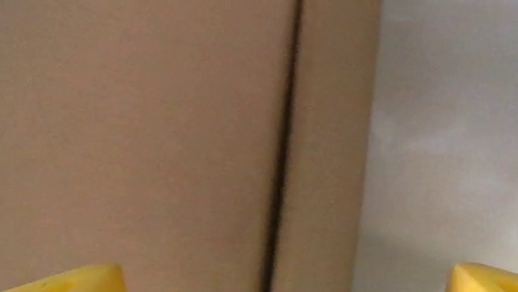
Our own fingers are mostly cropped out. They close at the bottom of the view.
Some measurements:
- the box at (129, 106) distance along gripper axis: 0.048m
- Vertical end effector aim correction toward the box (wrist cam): Up
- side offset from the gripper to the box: Left 0.040m
